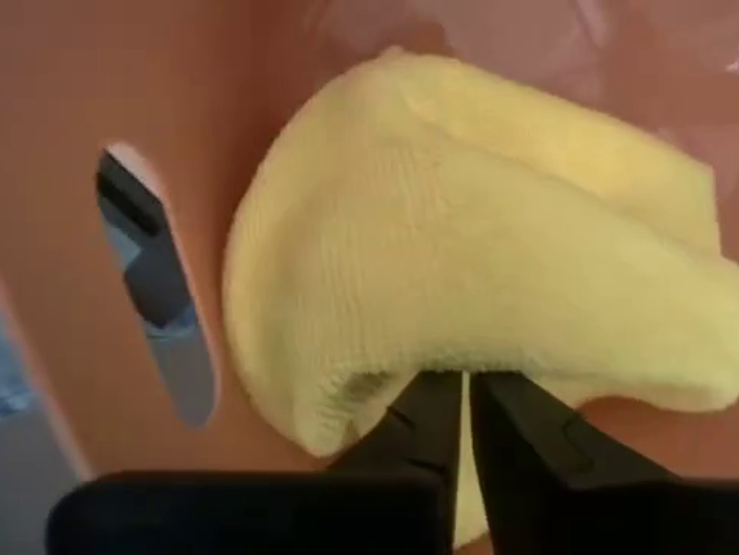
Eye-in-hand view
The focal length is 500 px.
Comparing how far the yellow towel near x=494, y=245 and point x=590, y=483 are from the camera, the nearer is point x=590, y=483.
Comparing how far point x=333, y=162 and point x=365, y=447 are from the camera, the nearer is point x=365, y=447.
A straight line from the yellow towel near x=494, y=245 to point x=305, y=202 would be 44 mm long.
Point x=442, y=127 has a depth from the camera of 111 mm.
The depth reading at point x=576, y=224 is 99 mm.
